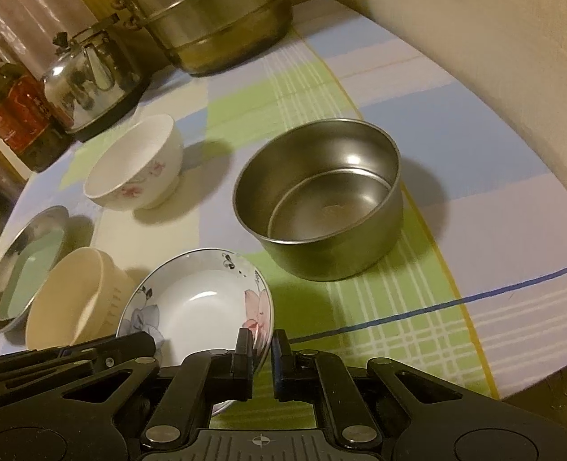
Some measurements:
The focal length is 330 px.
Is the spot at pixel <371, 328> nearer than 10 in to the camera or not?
Yes.
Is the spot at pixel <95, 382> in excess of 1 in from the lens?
Yes.
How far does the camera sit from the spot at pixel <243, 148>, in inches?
It's roughly 13.8 in from the lens.
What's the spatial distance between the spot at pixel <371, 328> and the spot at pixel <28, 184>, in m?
Somewhere around 0.856 m.
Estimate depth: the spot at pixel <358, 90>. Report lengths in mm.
341 mm or so.
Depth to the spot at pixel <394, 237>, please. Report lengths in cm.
20.7 cm from the camera.
